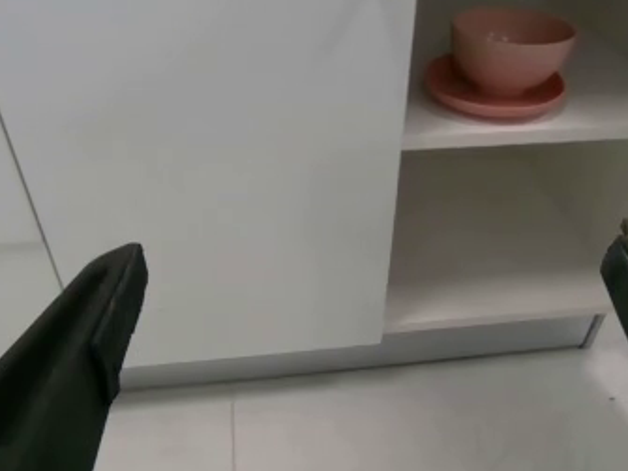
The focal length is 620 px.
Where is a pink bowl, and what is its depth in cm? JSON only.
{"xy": [514, 45], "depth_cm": 67.8}
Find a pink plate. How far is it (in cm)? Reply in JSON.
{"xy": [447, 85], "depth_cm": 73.7}
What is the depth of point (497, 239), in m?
0.987
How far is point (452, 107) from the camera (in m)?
0.724
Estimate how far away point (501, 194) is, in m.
1.058
